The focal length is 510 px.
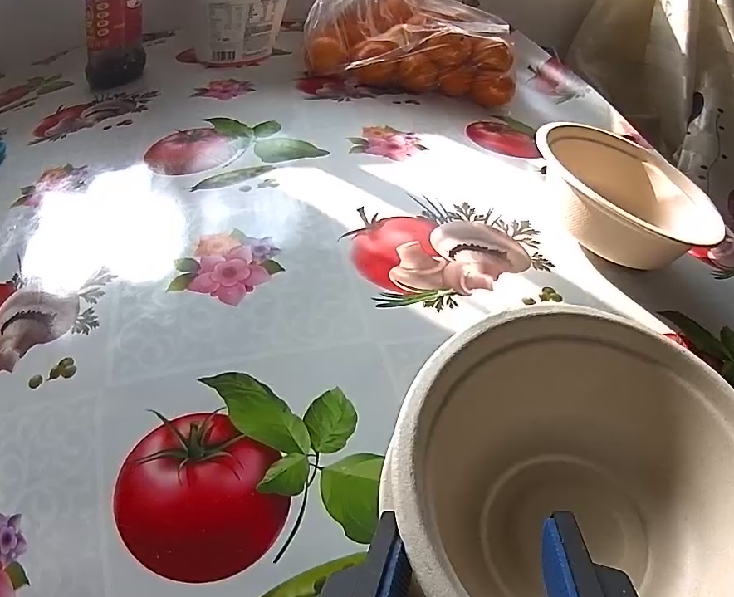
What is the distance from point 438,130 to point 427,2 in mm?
163

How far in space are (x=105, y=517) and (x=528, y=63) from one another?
0.57 metres

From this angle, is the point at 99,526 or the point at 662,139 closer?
the point at 99,526

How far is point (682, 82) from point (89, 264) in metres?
0.66

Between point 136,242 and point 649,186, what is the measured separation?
33.2cm

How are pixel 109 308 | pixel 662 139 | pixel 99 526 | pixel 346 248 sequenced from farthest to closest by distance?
pixel 662 139 → pixel 346 248 → pixel 109 308 → pixel 99 526

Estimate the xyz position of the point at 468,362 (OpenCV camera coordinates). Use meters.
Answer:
(0.029, 0.018, 0.145)

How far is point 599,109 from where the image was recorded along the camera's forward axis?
43.8 cm

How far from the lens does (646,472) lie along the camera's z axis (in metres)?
0.15

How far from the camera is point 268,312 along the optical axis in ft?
0.77

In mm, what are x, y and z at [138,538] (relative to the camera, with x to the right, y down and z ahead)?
(-86, 78, 154)

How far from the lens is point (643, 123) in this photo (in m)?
0.67

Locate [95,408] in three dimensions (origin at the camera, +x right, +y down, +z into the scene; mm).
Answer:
(-116, 39, 190)

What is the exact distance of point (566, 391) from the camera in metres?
0.16

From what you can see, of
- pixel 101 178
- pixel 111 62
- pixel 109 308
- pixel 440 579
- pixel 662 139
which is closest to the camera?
pixel 440 579

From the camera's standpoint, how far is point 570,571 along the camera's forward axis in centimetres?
8.2

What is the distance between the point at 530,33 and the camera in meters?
0.68

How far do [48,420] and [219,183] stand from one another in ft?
0.58

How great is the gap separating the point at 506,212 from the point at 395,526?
0.25 m

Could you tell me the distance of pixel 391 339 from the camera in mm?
229

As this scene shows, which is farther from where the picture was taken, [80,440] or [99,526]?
[80,440]

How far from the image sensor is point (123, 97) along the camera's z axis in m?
0.42

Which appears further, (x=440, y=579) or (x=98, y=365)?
(x=98, y=365)
